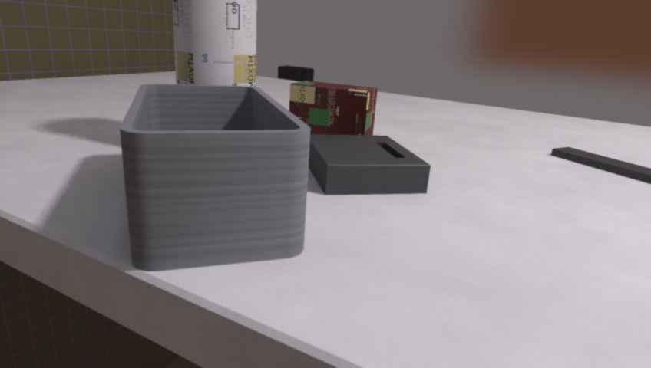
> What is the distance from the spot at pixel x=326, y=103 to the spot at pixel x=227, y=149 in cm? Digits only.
20
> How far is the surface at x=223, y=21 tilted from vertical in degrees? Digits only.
0
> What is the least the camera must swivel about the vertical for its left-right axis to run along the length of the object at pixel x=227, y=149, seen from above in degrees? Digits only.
72
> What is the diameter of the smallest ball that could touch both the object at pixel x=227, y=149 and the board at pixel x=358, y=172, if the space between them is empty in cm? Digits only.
3
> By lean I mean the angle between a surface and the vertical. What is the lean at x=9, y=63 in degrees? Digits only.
0
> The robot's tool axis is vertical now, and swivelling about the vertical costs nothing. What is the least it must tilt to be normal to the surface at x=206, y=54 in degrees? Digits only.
90
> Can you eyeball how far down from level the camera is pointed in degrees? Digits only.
19
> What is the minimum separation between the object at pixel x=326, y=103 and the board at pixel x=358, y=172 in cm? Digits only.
2
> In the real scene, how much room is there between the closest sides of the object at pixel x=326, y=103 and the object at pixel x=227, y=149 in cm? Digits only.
8
